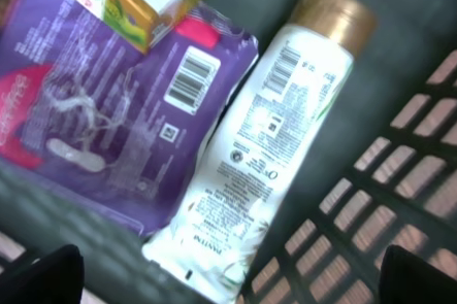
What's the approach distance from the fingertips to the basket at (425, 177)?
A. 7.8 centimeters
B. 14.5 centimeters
A
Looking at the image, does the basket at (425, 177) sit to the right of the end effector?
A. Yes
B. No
A
